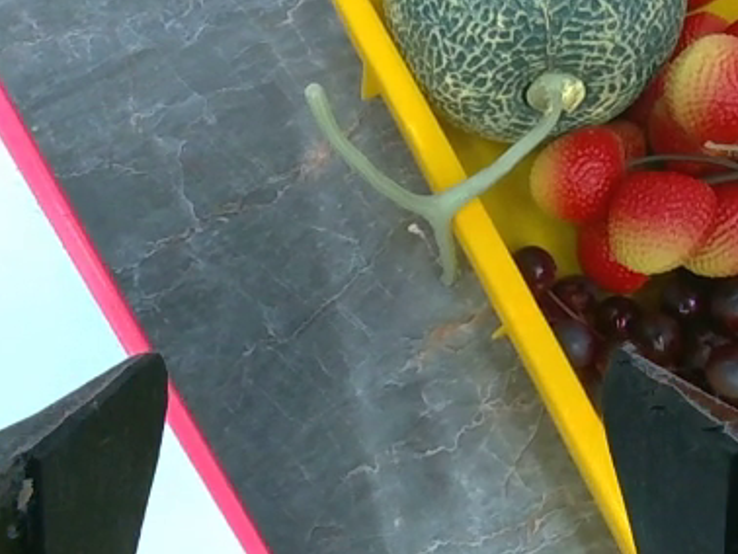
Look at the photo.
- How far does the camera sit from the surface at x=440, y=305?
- Maybe 33.8 cm.
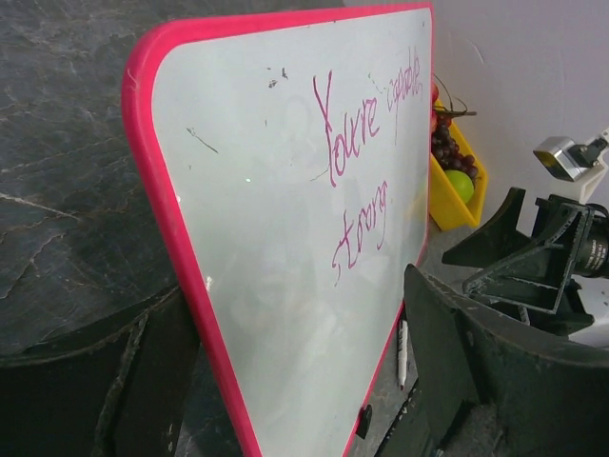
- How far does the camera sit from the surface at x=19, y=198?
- Maybe 22.8 cm.
